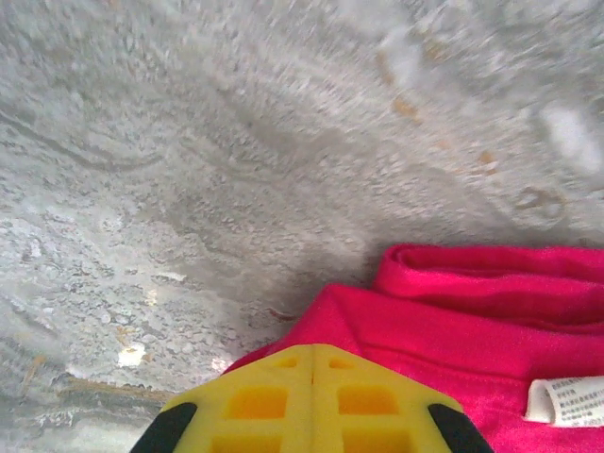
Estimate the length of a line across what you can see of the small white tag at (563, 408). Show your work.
Real size ≈ 1.4 cm
Edges: (563, 378), (564, 427)
Size in the image = √((564 - 563)² + (427 - 378)²) = 49 px
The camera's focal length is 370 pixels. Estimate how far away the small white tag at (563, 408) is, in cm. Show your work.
Depth = focal length · real size / size in the image = 370 · 1.4 / 49 = 10.6 cm
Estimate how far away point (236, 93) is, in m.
0.109
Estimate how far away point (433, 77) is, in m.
0.116
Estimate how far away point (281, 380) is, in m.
0.071
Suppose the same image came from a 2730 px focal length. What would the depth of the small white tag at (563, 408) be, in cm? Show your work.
Depth = focal length · real size / size in the image = 2730 · 1.4 / 49 = 78.0 cm
